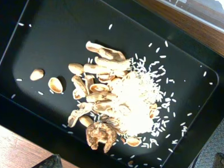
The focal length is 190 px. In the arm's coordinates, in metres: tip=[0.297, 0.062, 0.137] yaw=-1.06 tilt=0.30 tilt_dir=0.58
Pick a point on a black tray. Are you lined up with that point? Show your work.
Black tray: at (8, 47)
Going straight down, the gripper lands at: (140, 108)
Offset right in the image ≈ -0.166 m
Offset up in the image ≈ 0.074 m
Image right, in the arm's axes = (cos(yaw), sin(yaw)) = (cos(-1.06), sin(-1.06)) = (0.489, -0.872)
Image up, in the arm's axes = (-sin(yaw), cos(yaw)) = (0.872, 0.489)
Move = offset right * image right + offset up * image up = -0.166 * (0.489, -0.872) + 0.074 * (0.872, 0.489) = (-0.017, 0.181) m
New position = tip + move = (0.297, 0.062) + (-0.017, 0.181) = (0.280, 0.243) m
Length of the move = sqrt((-0.017)^2 + 0.181^2) = 0.182 m
Lined up (within 0.02 m)? 0.182 >= 0.02, so no
